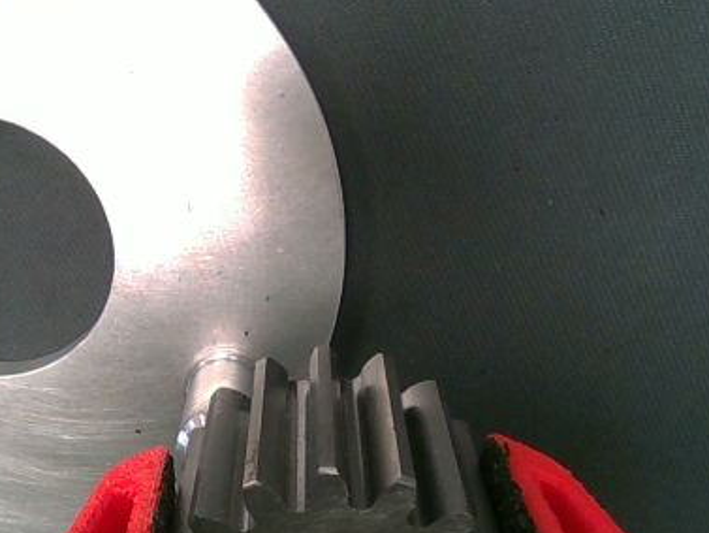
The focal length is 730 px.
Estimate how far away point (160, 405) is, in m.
0.15
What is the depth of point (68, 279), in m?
0.15
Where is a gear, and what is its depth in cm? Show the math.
Pixel: (339, 530)
Endpoints: (181, 520), (493, 520)
Size in the image = 493 - 181 = 312 px
Actual size ≈ 3.6 cm
Distance = focal length · actual size / size in the image = 730 · 3.6 / 312 = 8.4 cm
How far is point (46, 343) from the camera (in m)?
0.15
